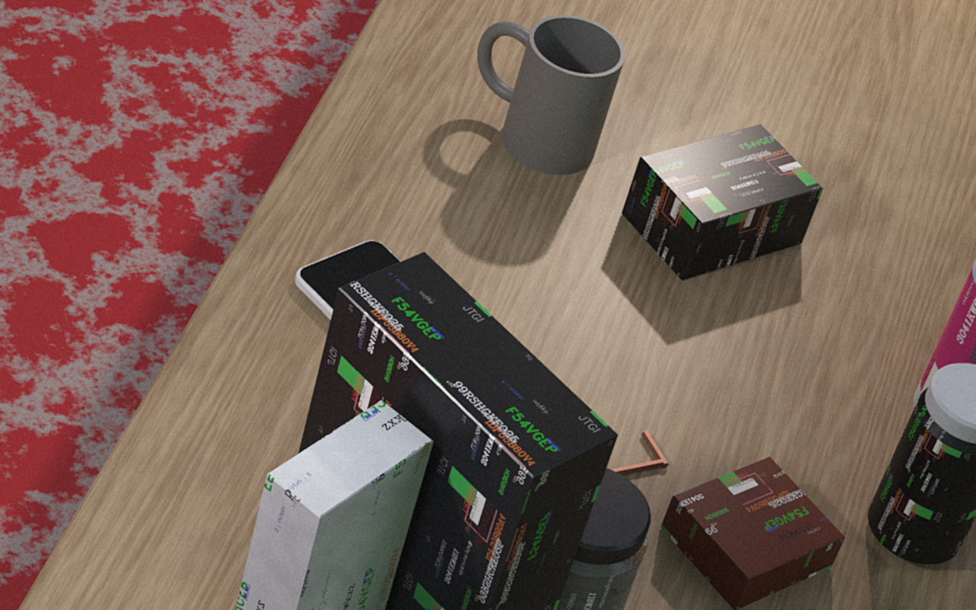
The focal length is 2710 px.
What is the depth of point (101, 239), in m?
2.778
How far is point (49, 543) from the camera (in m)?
2.467
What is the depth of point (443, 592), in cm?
144.8
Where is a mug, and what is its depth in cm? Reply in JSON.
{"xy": [556, 90], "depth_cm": 181.0}
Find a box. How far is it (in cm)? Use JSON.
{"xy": [720, 201], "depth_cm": 179.1}
